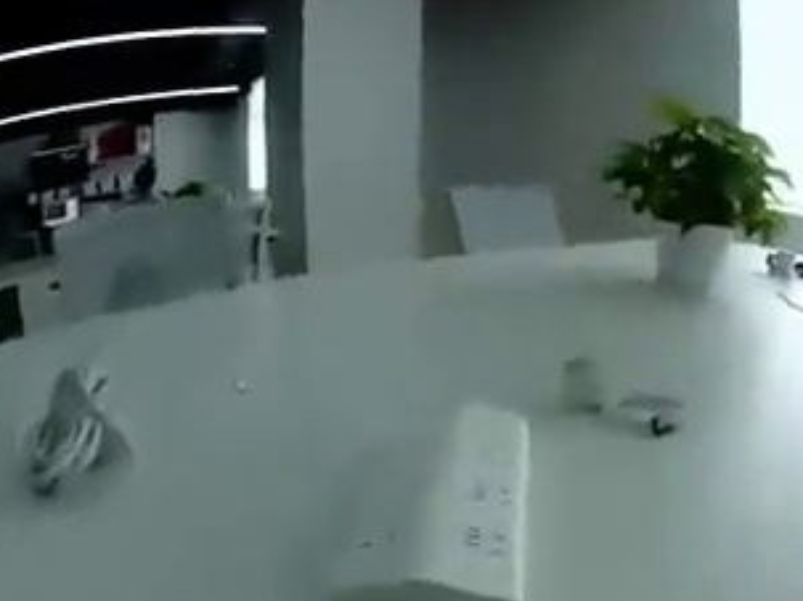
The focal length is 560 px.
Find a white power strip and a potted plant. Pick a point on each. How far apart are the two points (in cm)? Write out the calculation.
White power strip: at (433, 557), depth ≈ 25.6 cm
Potted plant: at (703, 178), depth ≈ 87.1 cm
Gap in the image plane ≈ 60.8 cm
Depth gap = 87.1 - 25.6 = 61.5 cm
Straight-line distance = √(gap in the image plane² + depth gap²) = √(60.8² + 61.5²) = 86.5 cm
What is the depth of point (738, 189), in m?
0.848
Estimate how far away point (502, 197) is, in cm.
165.7
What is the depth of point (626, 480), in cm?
37.6
